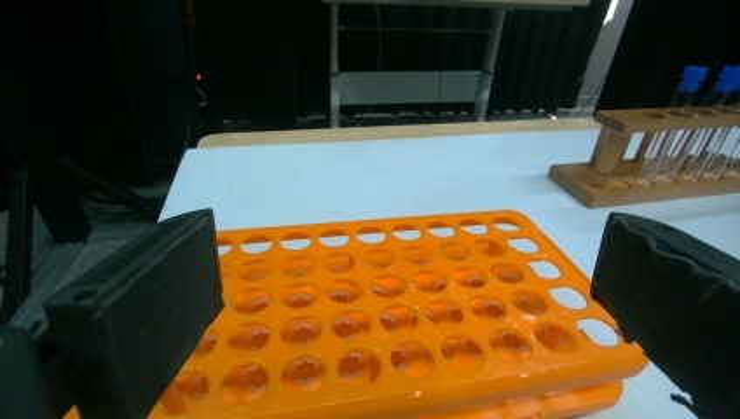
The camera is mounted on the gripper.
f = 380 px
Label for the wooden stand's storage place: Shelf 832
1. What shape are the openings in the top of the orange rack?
Round
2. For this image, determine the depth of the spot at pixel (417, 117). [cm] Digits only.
236.2
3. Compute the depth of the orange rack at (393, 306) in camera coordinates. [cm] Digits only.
18.5
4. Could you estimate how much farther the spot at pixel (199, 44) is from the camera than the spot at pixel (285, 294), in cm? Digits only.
166.5
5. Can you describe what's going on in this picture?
An orange plastic rack sits on a pale table between two dark gripper fingers. To the right is a wooden stand holding clear glass tubes with blue caps. The background is dark, with another table or bench standing behind.
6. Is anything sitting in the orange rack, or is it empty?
It's empty
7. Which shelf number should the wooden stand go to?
The wooden stand should go to shelf 832.
